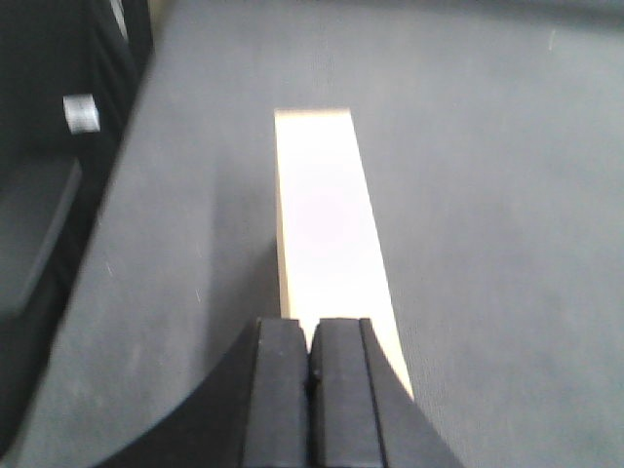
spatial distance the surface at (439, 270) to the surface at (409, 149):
6.6 in.
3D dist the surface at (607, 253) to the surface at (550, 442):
8.9 in.
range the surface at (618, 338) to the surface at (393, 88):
15.1 in.
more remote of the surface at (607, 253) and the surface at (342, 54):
The surface at (342, 54).
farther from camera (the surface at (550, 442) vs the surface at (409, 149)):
The surface at (409, 149).
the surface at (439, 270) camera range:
18.1 in.
